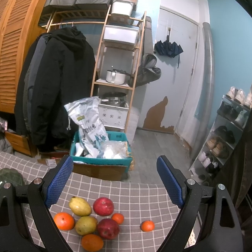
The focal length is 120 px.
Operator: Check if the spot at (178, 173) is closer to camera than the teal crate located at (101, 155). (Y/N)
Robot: Y
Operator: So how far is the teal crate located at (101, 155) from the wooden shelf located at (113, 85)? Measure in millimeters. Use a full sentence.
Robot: The teal crate located at (101, 155) and the wooden shelf located at (113, 85) sit about 476 mm from each other.
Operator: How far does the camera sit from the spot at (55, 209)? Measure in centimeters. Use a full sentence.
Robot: The spot at (55, 209) lies at roughly 28.3 cm from the camera.
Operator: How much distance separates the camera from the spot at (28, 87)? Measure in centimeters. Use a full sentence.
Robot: The distance from the camera to the spot at (28, 87) is 49.5 cm.
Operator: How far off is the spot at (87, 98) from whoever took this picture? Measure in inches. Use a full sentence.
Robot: The camera is separated from the spot at (87, 98) by 25.5 in.
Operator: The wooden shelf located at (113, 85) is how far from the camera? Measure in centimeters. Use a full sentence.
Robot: The wooden shelf located at (113, 85) sits 79.7 cm from the camera.
